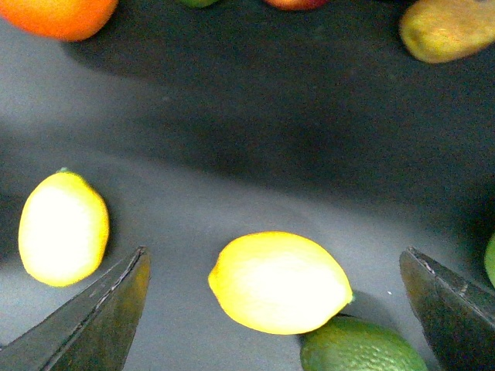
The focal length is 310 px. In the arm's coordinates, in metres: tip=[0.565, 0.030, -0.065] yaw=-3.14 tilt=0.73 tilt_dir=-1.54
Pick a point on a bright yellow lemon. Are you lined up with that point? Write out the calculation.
Bright yellow lemon: at (278, 282)
Spot straight below the gripper: (261, 256)
Offset right in the image ≈ 0.011 m
Offset up in the image ≈ -0.015 m
Image right, in the arm's axes = (cos(yaw), sin(yaw)) = (cos(-3.14), sin(-3.14)) = (-1.000, -0.002)
Image up, in the arm's axes = (-sin(yaw), cos(yaw)) = (0.002, -1.000)
Move = offset right * image right + offset up * image up = 0.011 * (-1.000, -0.002) + (-0.015) * (0.002, -1.000) = (-0.011, 0.015) m
Goal = tip + move = (0.565, 0.030) + (-0.011, 0.015) = (0.554, 0.045) m
Length of the move = sqrt((-0.011)^2 + 0.015^2) = 0.019 m
Lined up (within 0.02 m)? 0.019 < 0.02, so yes
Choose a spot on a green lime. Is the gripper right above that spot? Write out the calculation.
Green lime: at (360, 348)
Spot straight below the gripper: (261, 256)
Offset right in the image ≈ 0.063 m
Offset up in the image ≈ -0.056 m
Image right, in the arm's axes = (cos(yaw), sin(yaw)) = (cos(-3.14), sin(-3.14)) = (-1.000, -0.002)
Image up, in the arm's axes = (-sin(yaw), cos(yaw)) = (0.002, -1.000)
Move = offset right * image right + offset up * image up = 0.063 * (-1.000, -0.002) + (-0.056) * (0.002, -1.000) = (-0.063, 0.056) m
Goal = tip + move = (0.565, 0.030) + (-0.063, 0.056) = (0.502, 0.086) m
Length of the move = sqrt((-0.063)^2 + 0.056^2) = 0.084 m
Lined up (within 0.02 m)? 0.084 >= 0.02, so no
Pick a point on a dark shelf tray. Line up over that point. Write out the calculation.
Dark shelf tray: at (255, 148)
Spot straight below the gripper: (261, 256)
Offset right in the image ≈ -0.004 m
Offset up in the image ≈ 0.085 m
Image right, in the arm's axes = (cos(yaw), sin(yaw)) = (cos(-3.14), sin(-3.14)) = (-1.000, -0.002)
Image up, in the arm's axes = (-sin(yaw), cos(yaw)) = (0.002, -1.000)
Move = offset right * image right + offset up * image up = -0.004 * (-1.000, -0.002) + 0.085 * (0.002, -1.000) = (0.004, -0.085) m
Goal = tip + move = (0.565, 0.030) + (0.004, -0.085) = (0.569, -0.055) m
Length of the move = sqrt(0.004^2 + (-0.085)^2) = 0.085 m
Lined up before moving (within 0.02 m)? 0.085 >= 0.02, so no
